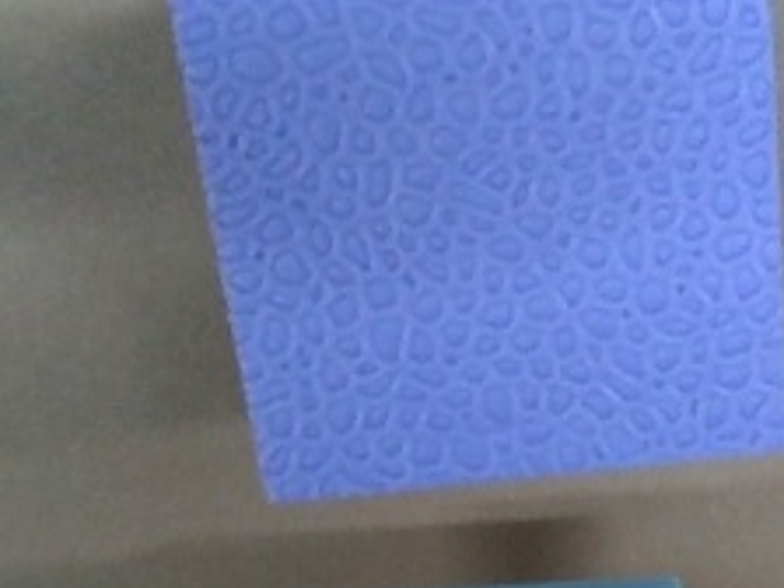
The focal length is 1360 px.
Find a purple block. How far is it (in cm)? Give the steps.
Position in the image: (491, 138)
Endpoints: (216, 235), (775, 169)
Apparent span = sqrt((775 - 216)^2 + (235 - 169)^2) = 563 px
Physical span ≈ 6.0 cm
Distance = focal length * physical span / apparent span = 1360 * 6.0 / 563 = 14.5 cm
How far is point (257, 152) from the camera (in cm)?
14.2
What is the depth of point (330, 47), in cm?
13.8
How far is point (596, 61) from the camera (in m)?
0.14
